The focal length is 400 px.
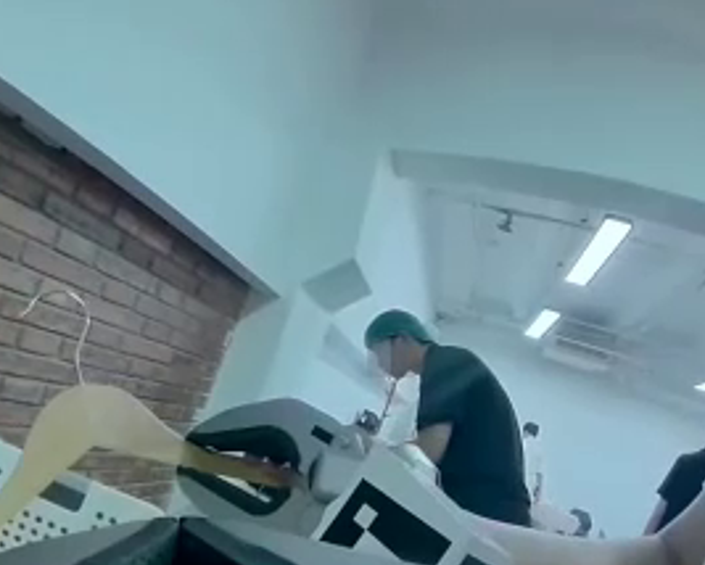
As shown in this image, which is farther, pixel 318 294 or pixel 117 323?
pixel 318 294

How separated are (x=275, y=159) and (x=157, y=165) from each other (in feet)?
1.732

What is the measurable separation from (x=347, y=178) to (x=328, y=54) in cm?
49.7

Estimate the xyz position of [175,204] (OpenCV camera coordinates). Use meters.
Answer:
(-0.392, -0.190, 0.853)

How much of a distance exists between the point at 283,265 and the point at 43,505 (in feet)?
3.918

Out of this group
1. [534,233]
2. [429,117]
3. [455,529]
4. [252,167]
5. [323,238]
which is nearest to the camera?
[455,529]

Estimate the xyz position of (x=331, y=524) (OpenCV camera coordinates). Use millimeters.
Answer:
(-3, 119, 184)

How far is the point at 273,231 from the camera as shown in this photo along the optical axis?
1.319 meters

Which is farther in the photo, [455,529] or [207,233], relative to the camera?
[207,233]

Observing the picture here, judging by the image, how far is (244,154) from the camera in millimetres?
1084

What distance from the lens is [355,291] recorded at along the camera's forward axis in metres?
1.696

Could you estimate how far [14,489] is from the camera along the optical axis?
6.51 inches

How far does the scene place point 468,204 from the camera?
3.674 m

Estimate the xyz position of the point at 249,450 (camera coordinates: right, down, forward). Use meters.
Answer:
(-0.066, 0.118, 0.261)

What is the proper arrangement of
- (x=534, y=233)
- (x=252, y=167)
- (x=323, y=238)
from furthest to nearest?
1. (x=534, y=233)
2. (x=323, y=238)
3. (x=252, y=167)

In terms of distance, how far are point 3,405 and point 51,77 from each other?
678 millimetres

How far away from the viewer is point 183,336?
116.3 cm

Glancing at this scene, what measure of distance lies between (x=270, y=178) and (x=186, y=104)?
1.427 ft

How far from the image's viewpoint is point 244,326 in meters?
1.453

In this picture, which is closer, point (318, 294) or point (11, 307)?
point (11, 307)

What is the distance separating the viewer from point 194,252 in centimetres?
114.4

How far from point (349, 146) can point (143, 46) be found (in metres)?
1.016

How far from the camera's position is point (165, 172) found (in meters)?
0.801
